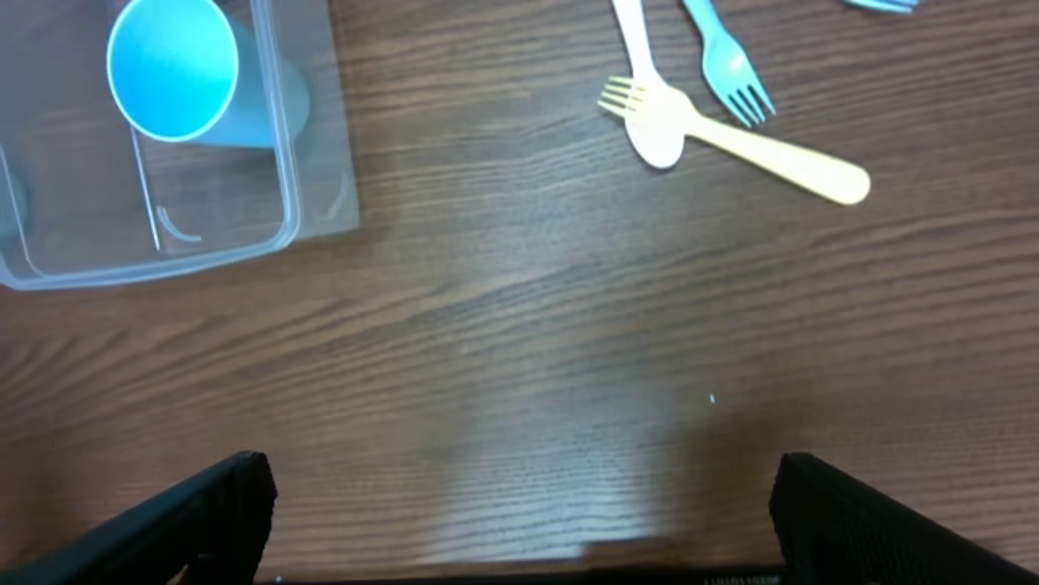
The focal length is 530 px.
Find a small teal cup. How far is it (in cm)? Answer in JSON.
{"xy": [185, 75], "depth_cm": 29.5}
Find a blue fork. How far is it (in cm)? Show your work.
Position in the image: (734, 82)
Edges: (704, 72), (742, 51)
Apparent size = sqrt((742 - 704)^2 + (72 - 51)^2) = 43 px
True size: about 2.3 cm
Distance = focal length * true size / apparent size = 530 * 2.3 / 43 = 28.3 cm
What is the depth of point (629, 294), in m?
0.328
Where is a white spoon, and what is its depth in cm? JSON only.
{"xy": [658, 140], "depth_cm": 30.4}
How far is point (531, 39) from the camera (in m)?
0.321
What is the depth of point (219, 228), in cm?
37.0
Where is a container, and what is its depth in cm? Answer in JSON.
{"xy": [132, 208], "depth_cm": 37.9}
